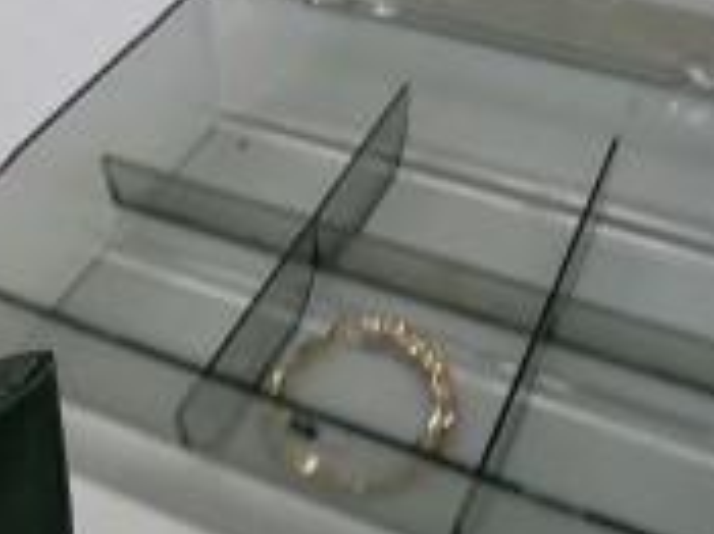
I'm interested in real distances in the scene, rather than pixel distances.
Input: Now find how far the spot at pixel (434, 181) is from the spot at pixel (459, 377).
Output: Approx. 6.9 cm
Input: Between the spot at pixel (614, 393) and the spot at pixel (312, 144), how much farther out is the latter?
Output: Approx. 6.5 cm
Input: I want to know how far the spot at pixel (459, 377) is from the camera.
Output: Approx. 20.5 cm
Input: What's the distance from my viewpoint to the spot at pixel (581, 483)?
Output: Approx. 18.6 cm
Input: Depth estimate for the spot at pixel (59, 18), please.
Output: Approx. 31.9 cm
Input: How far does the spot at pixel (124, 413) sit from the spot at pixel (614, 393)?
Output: Approx. 10.9 cm
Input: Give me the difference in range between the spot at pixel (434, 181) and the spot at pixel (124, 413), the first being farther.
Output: Approx. 6.7 cm
